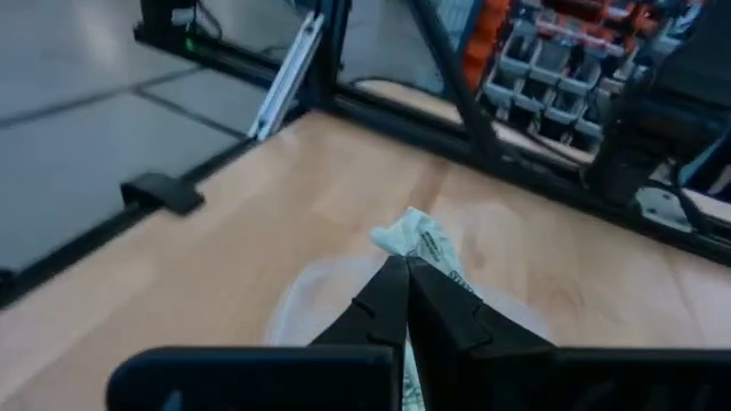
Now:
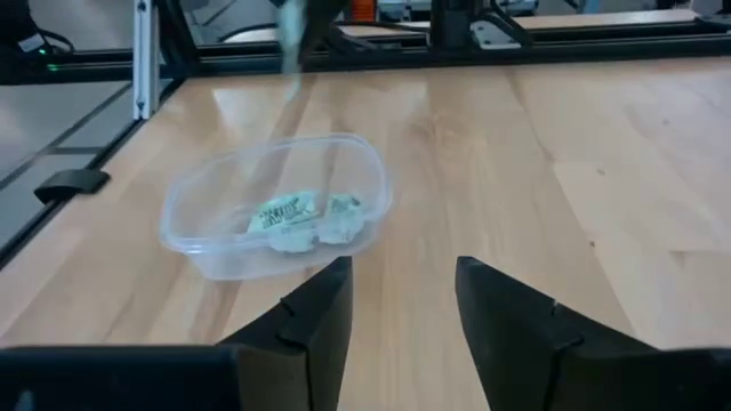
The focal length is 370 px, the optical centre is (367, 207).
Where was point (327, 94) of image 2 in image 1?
[459, 193]
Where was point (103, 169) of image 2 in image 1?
[199, 188]
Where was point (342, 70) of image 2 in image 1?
[477, 169]
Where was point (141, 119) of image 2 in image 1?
[254, 138]
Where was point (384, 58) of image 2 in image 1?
[528, 178]
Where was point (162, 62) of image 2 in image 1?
[300, 85]
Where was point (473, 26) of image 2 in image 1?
[643, 188]
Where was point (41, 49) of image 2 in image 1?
[188, 25]
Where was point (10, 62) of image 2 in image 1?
[158, 24]
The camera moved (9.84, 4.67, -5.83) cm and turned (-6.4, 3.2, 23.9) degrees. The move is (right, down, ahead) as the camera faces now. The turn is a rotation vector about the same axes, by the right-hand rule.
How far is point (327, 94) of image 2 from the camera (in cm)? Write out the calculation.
Match in image 1: (459, 193)
Lens distortion: small
Without the rotation = (459, 193) rotated by (6.4, -3.2, -23.9) degrees = (417, 121)
Shift in x = 417 - 327 = 90 px
Pixels from centre = 417 - 367 = 50 px
Depth = (focal length * move right - pixels from centre * move ahead) / shift = (370 * 9.84 - 50 * (-5.83)) / 90 = (3640.8 - (-291.5)) / 90 = 3932.3 / 90 = 43.7 cm
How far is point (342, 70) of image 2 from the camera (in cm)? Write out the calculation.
Match in image 1: (477, 169)
Lens distortion: small
Without the rotation = (477, 169) rotated by (6.4, -3.2, -23.9) degrees = (424, 91)
Shift in x = 424 - 342 = 82 px
Pixels from centre = 424 - 367 = 57 px
Depth = (focal length * move right - pixels from centre * move ahead) / shift = (370 * 9.84 - 57 * (-5.83)) / 82 = (3640.8 - (-332.31)) / 82 = 3973.11 / 82 = 48.5 cm
